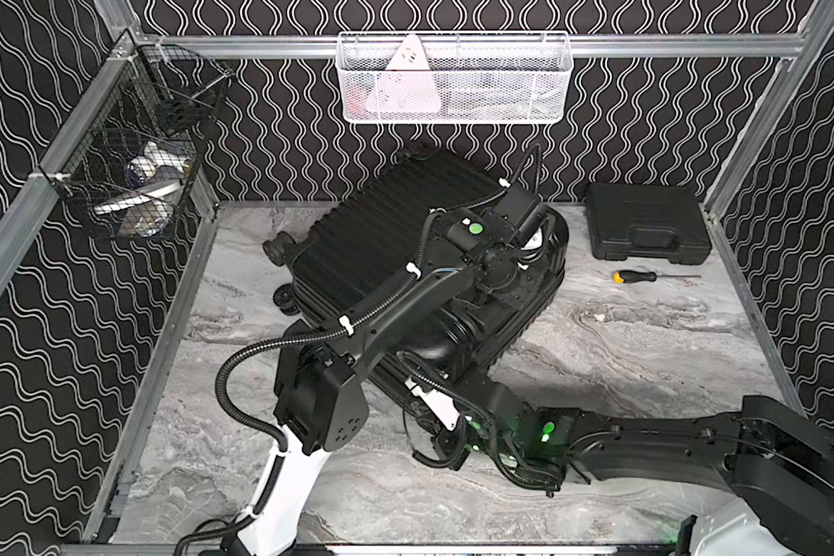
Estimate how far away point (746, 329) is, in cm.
101.8
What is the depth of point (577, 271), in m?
1.11
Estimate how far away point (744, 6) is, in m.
0.91
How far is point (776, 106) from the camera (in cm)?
102.8
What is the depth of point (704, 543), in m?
0.62
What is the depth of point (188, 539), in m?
0.67
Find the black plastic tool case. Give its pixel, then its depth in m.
(658, 222), 1.126 m
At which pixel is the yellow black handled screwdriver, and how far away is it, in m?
(621, 276), 1.077 m
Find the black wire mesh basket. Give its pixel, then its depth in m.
(130, 167), 0.855 m
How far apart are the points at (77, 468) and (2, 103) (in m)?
0.54
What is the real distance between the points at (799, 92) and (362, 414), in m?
1.00
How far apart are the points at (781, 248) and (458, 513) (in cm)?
78.7
